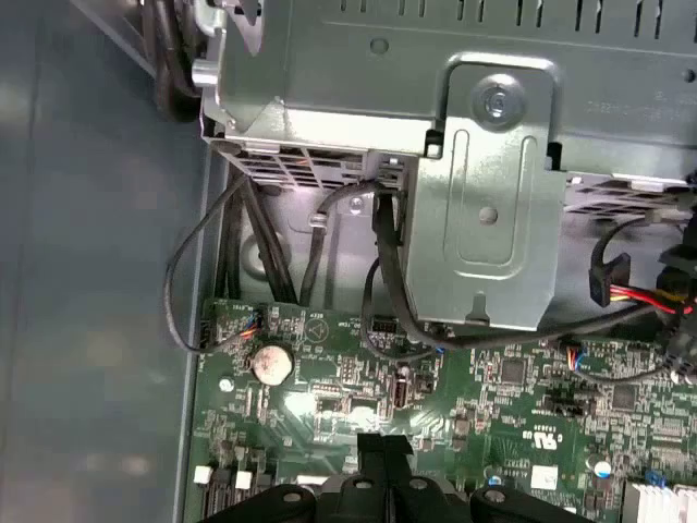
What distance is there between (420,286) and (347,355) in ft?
0.340

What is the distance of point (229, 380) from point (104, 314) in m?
0.097

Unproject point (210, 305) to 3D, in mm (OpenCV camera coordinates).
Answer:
(-71, 20, 225)

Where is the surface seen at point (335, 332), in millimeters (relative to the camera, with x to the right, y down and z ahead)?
(-6, 34, 227)

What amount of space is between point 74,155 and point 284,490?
0.107m

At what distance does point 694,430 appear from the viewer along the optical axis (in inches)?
8.78

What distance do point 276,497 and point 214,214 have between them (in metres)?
0.164

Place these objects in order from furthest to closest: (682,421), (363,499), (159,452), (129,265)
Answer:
(682,421) > (159,452) > (129,265) > (363,499)

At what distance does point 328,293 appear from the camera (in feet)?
0.755

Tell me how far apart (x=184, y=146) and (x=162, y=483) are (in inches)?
6.26

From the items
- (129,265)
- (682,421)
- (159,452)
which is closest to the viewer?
(129,265)

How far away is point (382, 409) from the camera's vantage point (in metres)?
0.227

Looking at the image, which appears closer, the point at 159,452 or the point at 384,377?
the point at 159,452

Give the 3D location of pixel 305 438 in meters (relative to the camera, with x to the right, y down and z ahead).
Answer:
(-0.022, 0.090, 0.228)

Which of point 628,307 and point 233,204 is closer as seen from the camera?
point 628,307

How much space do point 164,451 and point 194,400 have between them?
0.032 metres

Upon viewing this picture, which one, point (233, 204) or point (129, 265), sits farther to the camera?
point (233, 204)

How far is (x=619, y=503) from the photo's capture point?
22.2cm

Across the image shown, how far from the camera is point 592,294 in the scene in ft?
0.634

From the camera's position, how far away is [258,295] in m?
0.238

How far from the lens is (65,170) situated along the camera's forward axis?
11.9cm

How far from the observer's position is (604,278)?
0.591ft

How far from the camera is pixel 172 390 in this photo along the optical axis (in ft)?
0.682
